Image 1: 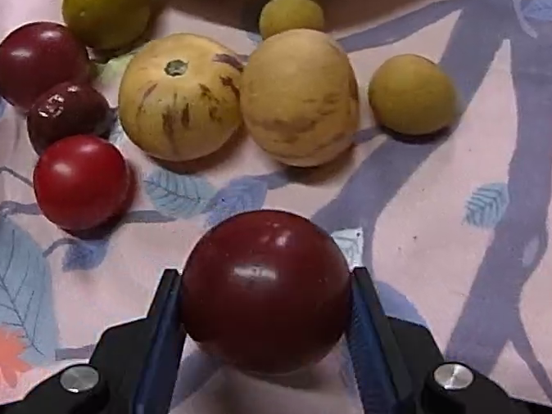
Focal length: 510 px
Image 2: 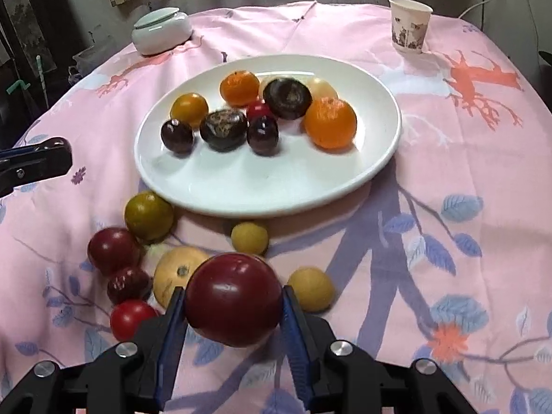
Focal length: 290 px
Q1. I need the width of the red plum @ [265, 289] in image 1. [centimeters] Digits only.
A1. 3.8

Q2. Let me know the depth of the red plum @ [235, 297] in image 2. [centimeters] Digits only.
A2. 10.3

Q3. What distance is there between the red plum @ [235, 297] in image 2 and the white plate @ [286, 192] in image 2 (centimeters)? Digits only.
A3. 13.7

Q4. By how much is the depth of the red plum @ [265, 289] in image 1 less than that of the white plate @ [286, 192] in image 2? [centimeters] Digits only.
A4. 12.2

